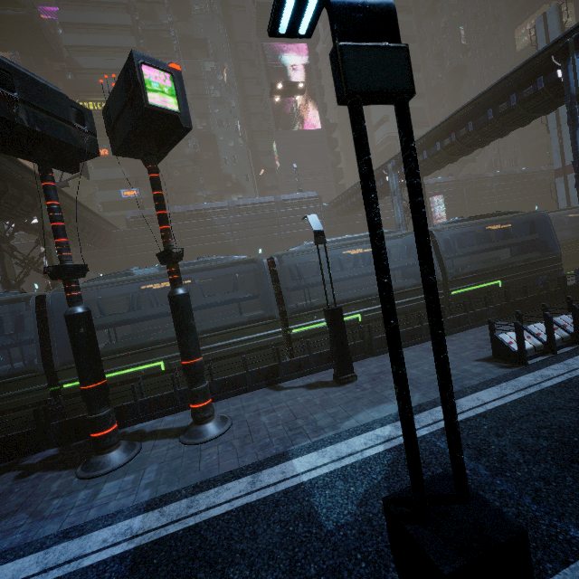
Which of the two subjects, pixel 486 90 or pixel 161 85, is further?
pixel 486 90

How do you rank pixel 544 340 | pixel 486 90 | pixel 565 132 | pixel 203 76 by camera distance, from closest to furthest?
pixel 544 340 < pixel 486 90 < pixel 565 132 < pixel 203 76

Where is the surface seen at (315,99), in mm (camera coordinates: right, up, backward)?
(4762, 35005, -53469)

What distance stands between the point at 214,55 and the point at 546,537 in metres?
61.3

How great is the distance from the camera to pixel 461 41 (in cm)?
6384

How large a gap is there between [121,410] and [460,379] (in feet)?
33.7

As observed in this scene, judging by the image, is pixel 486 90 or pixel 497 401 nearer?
pixel 497 401

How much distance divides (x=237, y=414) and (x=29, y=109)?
909 centimetres

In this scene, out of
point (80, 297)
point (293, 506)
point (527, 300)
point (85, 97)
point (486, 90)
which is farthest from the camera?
point (85, 97)

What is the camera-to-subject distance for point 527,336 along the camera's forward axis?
359 inches

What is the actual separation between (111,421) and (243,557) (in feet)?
16.6

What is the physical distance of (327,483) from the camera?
5234 mm

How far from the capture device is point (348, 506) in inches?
184

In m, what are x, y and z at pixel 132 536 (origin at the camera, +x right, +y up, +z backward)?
(-2.64, -4.14, -4.87)

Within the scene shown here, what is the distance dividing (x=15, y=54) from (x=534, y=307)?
64.6 m

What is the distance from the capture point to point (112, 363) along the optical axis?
33.9 ft

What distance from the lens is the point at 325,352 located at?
10992 millimetres

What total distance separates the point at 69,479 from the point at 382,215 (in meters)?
41.3

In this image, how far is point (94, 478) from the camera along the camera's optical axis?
6.73m

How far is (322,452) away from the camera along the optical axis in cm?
613

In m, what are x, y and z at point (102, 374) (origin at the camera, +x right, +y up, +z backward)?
(-4.73, -2.17, -7.34)

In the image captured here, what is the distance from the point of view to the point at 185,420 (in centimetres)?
891

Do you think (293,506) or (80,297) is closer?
(293,506)
